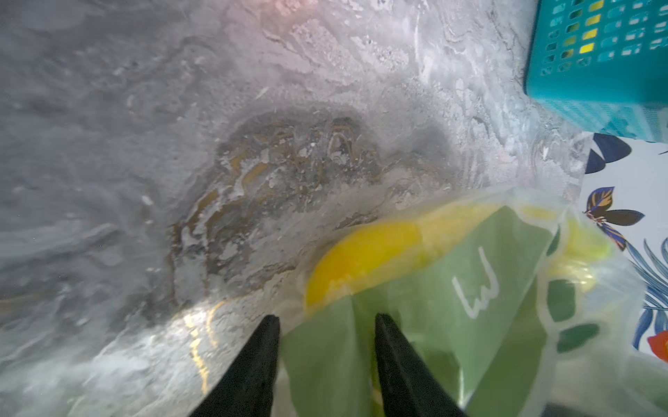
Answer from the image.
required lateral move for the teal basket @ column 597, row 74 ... Right.
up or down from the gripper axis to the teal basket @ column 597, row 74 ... Up.
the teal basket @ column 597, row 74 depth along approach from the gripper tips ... 15.9 centimeters.
